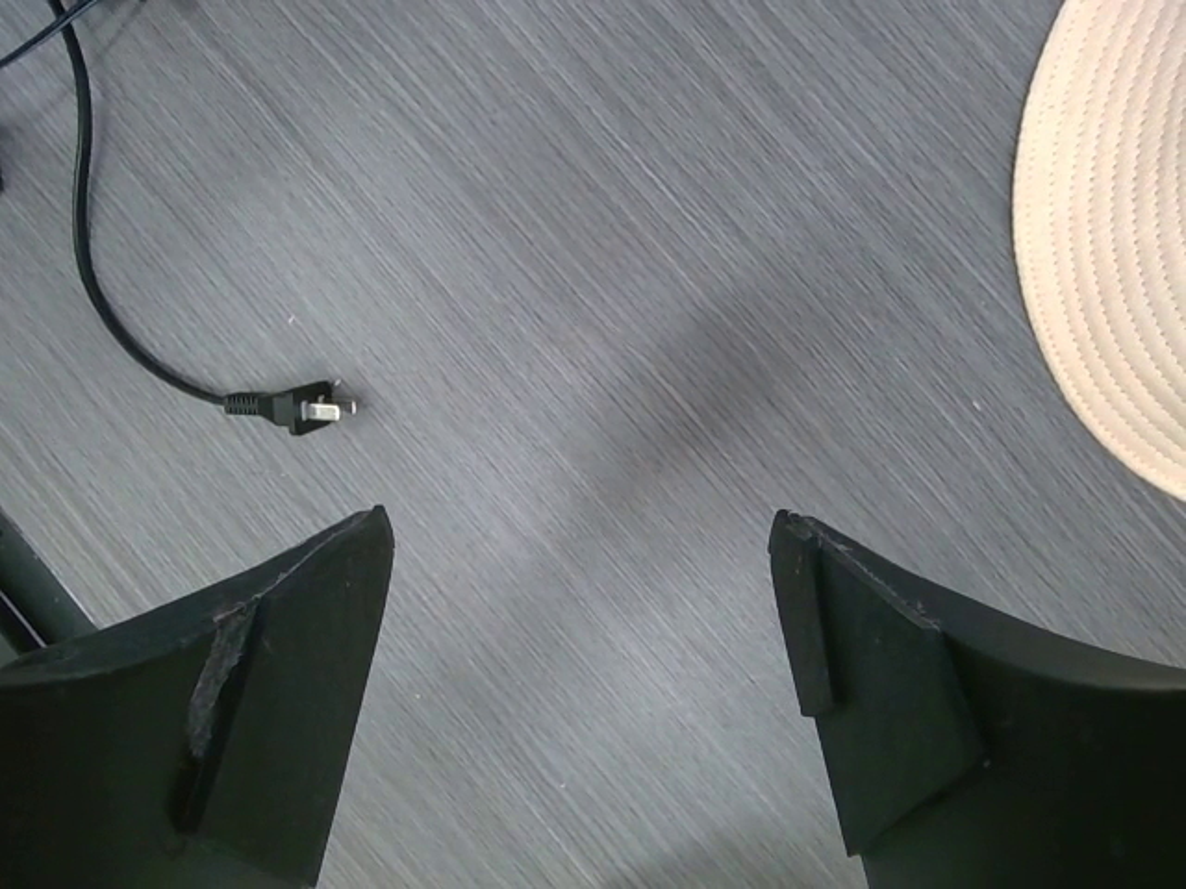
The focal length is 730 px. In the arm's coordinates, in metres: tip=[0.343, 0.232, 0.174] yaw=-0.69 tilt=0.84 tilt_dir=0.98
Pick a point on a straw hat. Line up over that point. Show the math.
Straw hat: at (1112, 243)
Where the gripper would land: (630, 471)
Offset right in the picture: about 0.176 m
Offset up in the picture: about 0.088 m
Picture right, in the arm's axes = (cos(yaw), sin(yaw)) = (cos(-0.69), sin(-0.69)) = (0.771, -0.637)
Picture up, in the arm's axes = (-sin(yaw), cos(yaw)) = (0.637, 0.771)
Move = offset right * picture right + offset up * picture up = 0.176 * (0.771, -0.637) + 0.088 * (0.637, 0.771) = (0.192, -0.044) m
Target = tip + move = (0.343, 0.232) + (0.192, -0.044) = (0.535, 0.188) m
Length of the move = sqrt(0.192^2 + (-0.044)^2) = 0.197 m
Lined up to begin with (within 0.02 m)? 0.197 >= 0.02, so no
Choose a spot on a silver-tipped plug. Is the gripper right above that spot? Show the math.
Silver-tipped plug: at (306, 406)
Where the gripper would land: (630, 471)
Offset right in the picture: about -0.135 m
Offset up in the picture: about 0.026 m
Picture right, in the arm's axes = (cos(yaw), sin(yaw)) = (cos(-0.69), sin(-0.69)) = (0.771, -0.637)
Picture up, in the arm's axes = (-sin(yaw), cos(yaw)) = (0.637, 0.771)
Move = offset right * picture right + offset up * picture up = -0.135 * (0.771, -0.637) + 0.026 * (0.637, 0.771) = (-0.088, 0.106) m
Target = tip + move = (0.343, 0.232) + (-0.088, 0.106) = (0.255, 0.338) m
Length of the move = sqrt((-0.088)^2 + 0.106^2) = 0.138 m
Lined up (within 0.02 m)? 0.138 >= 0.02, so no
